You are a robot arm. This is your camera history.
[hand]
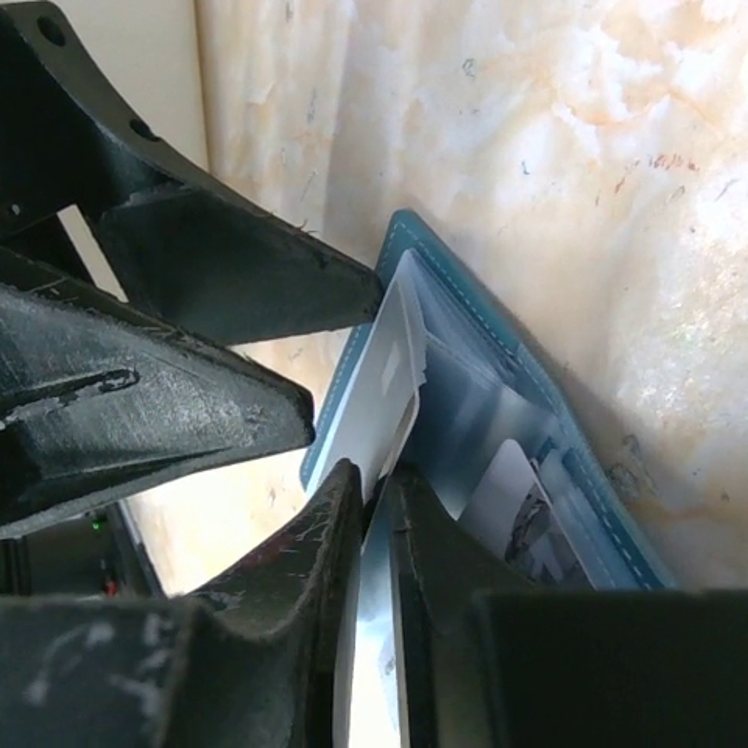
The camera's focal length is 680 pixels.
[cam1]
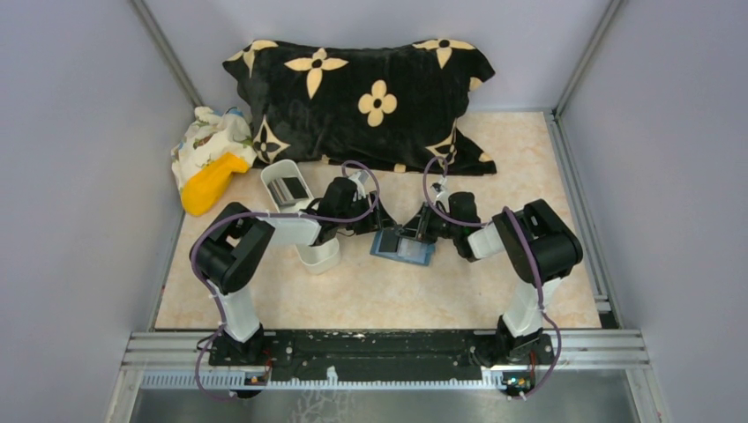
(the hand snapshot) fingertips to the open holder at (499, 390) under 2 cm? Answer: no
